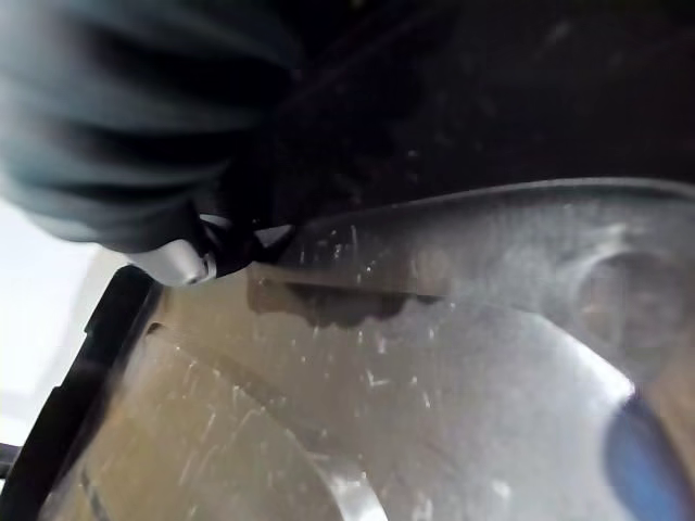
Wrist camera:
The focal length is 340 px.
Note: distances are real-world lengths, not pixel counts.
Quick check: how far is the spot at (397, 161) from the spot at (295, 328)?
Answer:
4.6cm
distance from camera to the spot at (444, 272)?
Answer:
6.1cm
Which lies at the greater depth: the spot at (369, 496) or the spot at (295, 328)?
Answer:
The spot at (295, 328)
How far is the spot at (345, 388) located from the spot at (50, 230)?
Answer:
6.4cm
How far away from the viewer does the spot at (397, 161) sit?
Answer:
6.6cm
